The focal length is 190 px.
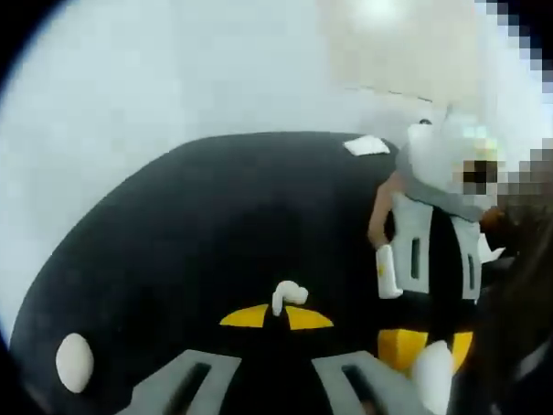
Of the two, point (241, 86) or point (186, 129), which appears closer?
point (241, 86)

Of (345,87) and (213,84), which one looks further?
(213,84)

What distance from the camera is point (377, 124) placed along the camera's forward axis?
1.565 ft

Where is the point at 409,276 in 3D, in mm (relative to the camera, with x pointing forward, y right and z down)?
(82, 72, 36)

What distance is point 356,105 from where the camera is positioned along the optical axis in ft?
1.527

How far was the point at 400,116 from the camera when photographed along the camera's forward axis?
43.5 cm

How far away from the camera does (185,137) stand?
0.641 meters

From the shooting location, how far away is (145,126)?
0.463 meters

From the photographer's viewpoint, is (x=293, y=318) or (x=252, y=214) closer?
(x=293, y=318)

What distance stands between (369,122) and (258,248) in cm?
51.0

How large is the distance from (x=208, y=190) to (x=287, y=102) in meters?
0.395

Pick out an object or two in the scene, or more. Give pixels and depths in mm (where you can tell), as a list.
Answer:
- earphone (288, 295): 119 mm
- flat card (366, 144): 378 mm
- counter (179, 229): 207 mm
- case (75, 361)

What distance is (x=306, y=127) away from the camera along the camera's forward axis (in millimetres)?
547

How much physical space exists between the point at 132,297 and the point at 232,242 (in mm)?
117

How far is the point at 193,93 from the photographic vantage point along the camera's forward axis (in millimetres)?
553

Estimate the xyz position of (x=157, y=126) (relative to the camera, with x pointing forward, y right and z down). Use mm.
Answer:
(508, -388, -270)

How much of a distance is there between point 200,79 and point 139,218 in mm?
533

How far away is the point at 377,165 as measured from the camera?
1.004 feet
